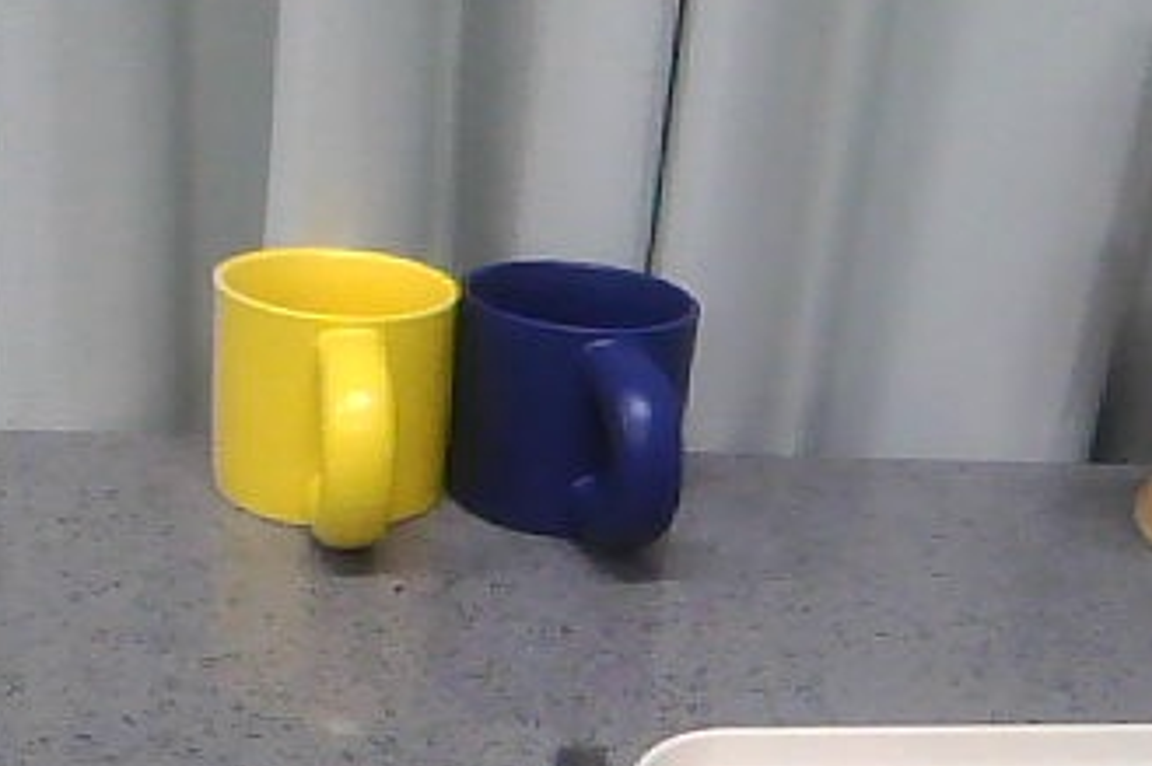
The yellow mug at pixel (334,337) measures 8.2 cm across.
